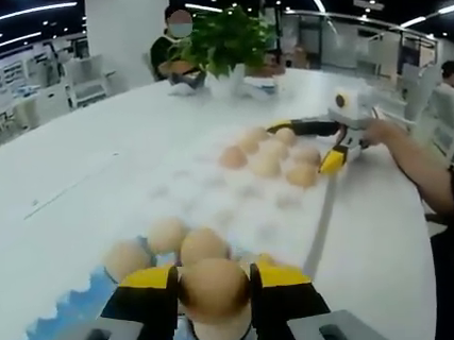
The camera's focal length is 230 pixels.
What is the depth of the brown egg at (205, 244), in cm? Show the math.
Physical size ≈ 4.0 cm
Endpoints: (180, 250), (224, 240)
Size in the image = sqrt((224 - 180)^2 + (250 - 240)^2) = 45 px
Depth = focal length * physical size / size in the image = 230 * 4.0 / 45 = 20.4 cm
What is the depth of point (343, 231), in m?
0.240
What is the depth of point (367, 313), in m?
0.138
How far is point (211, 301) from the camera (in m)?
0.088
